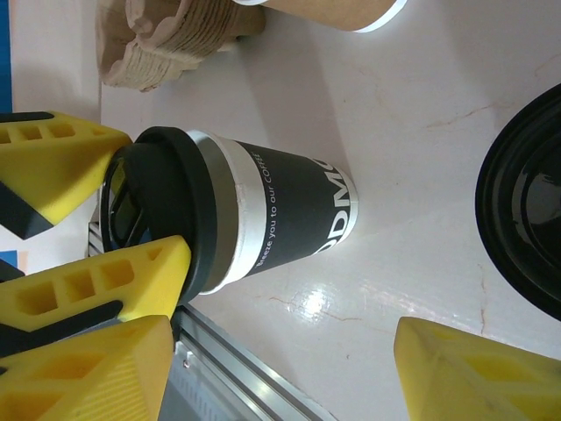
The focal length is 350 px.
<question>Check whether the distance from the camera to pixel (114,367) is below 2.7 centimetres. (Y/N)</question>
<answer>N</answer>
<question>How far into the scene is pixel (51,266), counting from the camera? Report lengths in cm. Leave out the unit.</question>
<answer>69.0</answer>
<question>Estimate the distance from the camera to pixel (477,156). Report lengths in cm. Leave out the unit.</question>
<answer>17.9</answer>
<question>Please compute the straight-line distance between pixel (51,266) and pixel (294,200). Report lengths in cm. Leave out the unit.</question>
<answer>70.4</answer>
<question>Find the real distance, not the image one, between pixel (259,363) and pixel (512,372). Report lengths in cm. Leave out the unit.</question>
<answer>28.1</answer>
